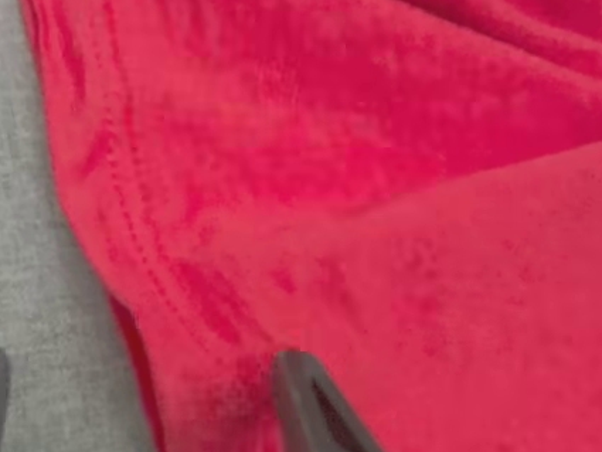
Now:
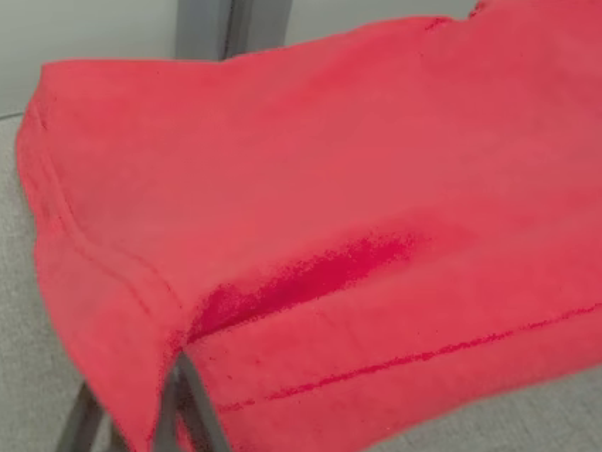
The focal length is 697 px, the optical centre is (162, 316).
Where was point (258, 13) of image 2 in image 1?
out of view
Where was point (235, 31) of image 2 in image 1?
out of view
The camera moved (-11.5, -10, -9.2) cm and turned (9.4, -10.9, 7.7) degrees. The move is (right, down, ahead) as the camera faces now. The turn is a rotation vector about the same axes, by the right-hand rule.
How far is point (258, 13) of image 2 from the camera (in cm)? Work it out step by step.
In image 1: out of view, so can't triangulate
Estimated depth ≈ 65.4 cm
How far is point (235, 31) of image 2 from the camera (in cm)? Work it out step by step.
In image 1: out of view, so can't triangulate
Estimated depth ≈ 67.5 cm
